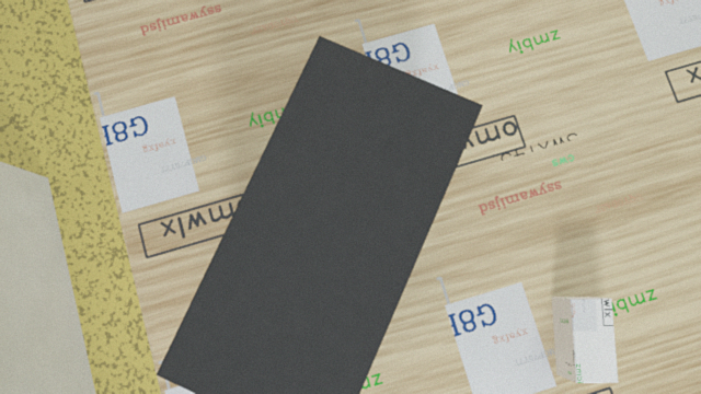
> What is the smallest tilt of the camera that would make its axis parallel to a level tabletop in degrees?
81 deg
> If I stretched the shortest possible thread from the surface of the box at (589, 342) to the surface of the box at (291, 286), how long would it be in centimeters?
13.1 cm
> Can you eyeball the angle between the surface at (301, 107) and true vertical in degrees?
90 deg
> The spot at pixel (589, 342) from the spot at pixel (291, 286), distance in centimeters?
27.2 cm
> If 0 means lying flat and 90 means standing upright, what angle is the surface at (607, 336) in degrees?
1 deg
